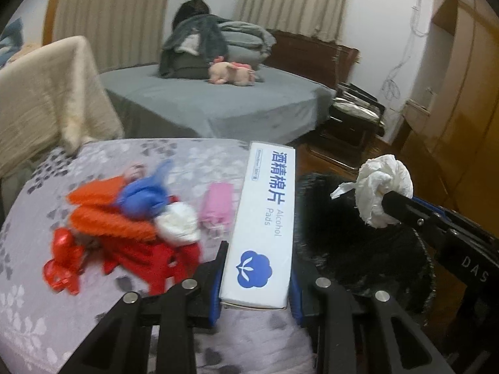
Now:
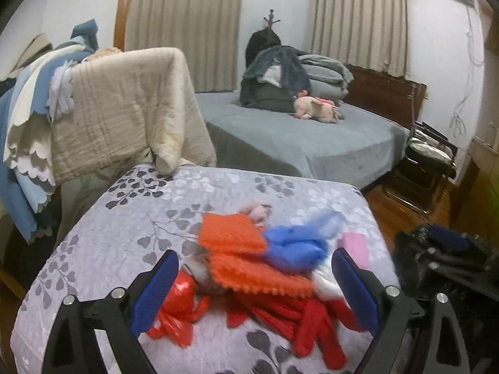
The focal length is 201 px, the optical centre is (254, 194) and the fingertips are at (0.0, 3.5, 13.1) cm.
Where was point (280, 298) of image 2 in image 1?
[127, 242]
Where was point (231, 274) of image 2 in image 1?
[84, 222]
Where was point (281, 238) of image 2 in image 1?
[132, 190]
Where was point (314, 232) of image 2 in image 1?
[151, 181]
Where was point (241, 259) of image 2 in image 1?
[98, 211]
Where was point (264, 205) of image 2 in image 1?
[137, 165]
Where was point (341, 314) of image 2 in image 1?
[191, 258]
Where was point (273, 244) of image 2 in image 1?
[125, 196]
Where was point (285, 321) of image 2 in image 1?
[141, 266]
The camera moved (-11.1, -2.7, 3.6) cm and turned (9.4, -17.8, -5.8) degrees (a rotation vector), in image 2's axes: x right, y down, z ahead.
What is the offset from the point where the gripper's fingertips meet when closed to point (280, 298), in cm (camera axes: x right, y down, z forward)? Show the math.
Same point in image 1: (127, 242)
Lens distortion: too large to triangulate
Depth ≈ 18.2 cm
Right of the camera ≈ 2.6 cm
Down from the camera ≈ 10.5 cm
Offset = (right, down, depth) − fingertips = (2.6, 10.5, 18.2) − (0.0, 3.5, 13.1) = (2.6, 7.0, 5.1) cm
Between the fingers? no
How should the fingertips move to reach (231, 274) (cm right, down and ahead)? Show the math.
Same point in image 1: (84, 222)
Lens distortion: too large to triangulate
Depth ≈ 15.7 cm
Right of the camera ≈ -1.9 cm
Down from the camera ≈ 6.7 cm
Offset = (right, down, depth) − fingertips = (-1.9, 6.7, 15.7) − (0.0, 3.5, 13.1) = (-1.9, 3.2, 2.6) cm
Between the fingers? no
